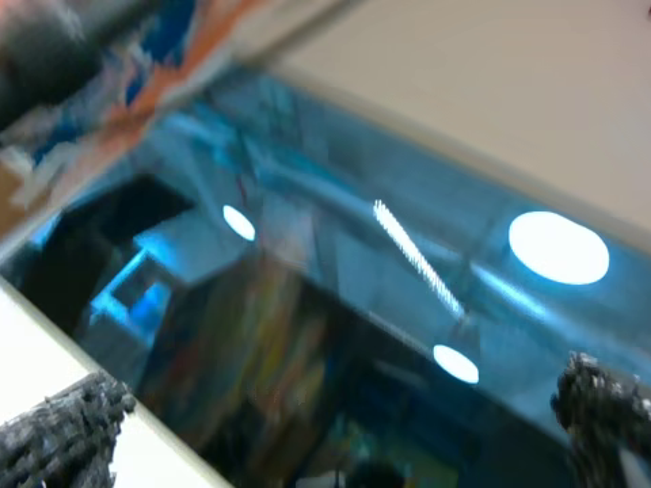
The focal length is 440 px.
how far past point (x=235, y=321) is point (x=246, y=109), depth-wise
I need it in metres.
Approx. 0.35 metres
Depth to point (x=255, y=92), please. I need it in metres.
Approx. 1.78 metres
Find the depth of point (x=634, y=44). I need it in metres.
Approx. 1.09 metres
Ranking point (x=90, y=199) and point (x=610, y=153) by distance from the camera, which comes out farther?
Point (x=90, y=199)
Find the depth of point (x=528, y=175). I need it in metres.
Approx. 1.07 metres
Calculate the distance from point (x=235, y=321) to point (x=634, y=44). I need it in metres.
Approx. 1.35 metres
Estimate how far point (x=610, y=153) lies from point (x=255, y=92) in the physical scene. I need it in metres.
Approx. 1.28 metres
